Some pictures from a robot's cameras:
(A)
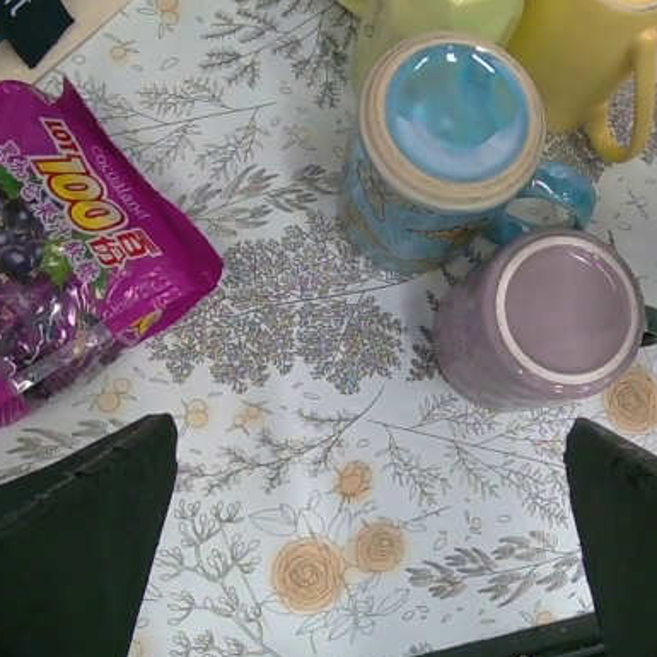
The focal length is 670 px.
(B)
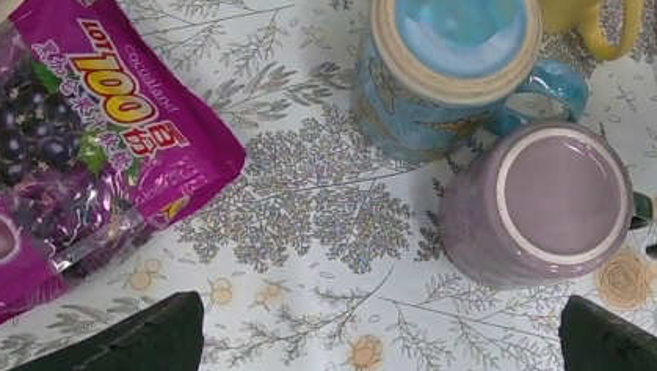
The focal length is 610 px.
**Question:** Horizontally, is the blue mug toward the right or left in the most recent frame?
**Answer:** right

